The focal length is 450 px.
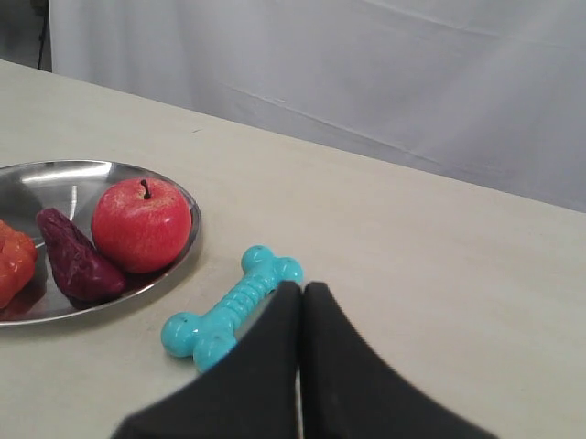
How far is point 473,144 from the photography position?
39.26 inches

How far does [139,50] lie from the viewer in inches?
45.10

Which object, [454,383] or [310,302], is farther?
[454,383]

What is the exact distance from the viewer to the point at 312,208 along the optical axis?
542mm

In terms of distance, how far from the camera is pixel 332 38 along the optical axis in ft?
3.276

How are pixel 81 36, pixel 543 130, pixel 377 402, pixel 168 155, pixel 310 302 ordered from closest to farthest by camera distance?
pixel 377 402 → pixel 310 302 → pixel 168 155 → pixel 543 130 → pixel 81 36

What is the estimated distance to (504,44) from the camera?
900 mm

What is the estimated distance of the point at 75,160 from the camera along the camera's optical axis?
52.9 centimetres

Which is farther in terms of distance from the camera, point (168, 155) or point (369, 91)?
point (369, 91)

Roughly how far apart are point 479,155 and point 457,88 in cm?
15.8

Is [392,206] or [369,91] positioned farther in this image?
[369,91]

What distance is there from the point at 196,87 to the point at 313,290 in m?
1.103

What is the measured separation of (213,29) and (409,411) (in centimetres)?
110.8

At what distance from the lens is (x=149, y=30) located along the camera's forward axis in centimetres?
111.3

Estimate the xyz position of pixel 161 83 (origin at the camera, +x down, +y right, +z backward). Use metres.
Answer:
(-0.303, -0.336, -1.168)

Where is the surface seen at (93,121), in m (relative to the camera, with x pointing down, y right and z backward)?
(-0.121, -0.300, -0.689)

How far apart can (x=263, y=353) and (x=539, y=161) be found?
1033 millimetres

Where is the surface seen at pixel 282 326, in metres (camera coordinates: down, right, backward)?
(0.025, -0.002, -0.090)

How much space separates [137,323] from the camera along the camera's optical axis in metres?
0.357

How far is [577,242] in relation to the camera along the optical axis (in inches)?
21.34

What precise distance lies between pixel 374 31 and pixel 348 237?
0.630 metres

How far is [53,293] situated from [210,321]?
0.139m

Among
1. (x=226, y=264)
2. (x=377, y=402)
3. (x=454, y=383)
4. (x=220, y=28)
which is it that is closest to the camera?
(x=377, y=402)
